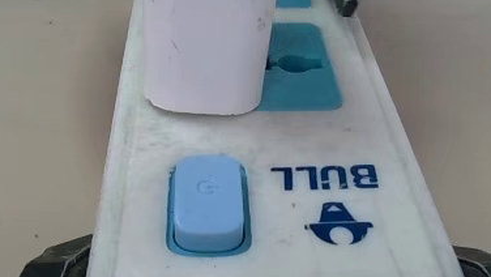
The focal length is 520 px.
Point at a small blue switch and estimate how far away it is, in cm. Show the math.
Pixel: (208, 204)
Endpoints: (169, 205), (247, 205)
Size in pixels = 247 - 169 = 78 px
Physical size: about 1.2 cm
Depth = focal length * physical size / size in pixels = 520 * 1.2 / 78 = 8.0 cm
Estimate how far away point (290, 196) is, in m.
0.084
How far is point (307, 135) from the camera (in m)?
0.091
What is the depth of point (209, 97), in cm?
9.2
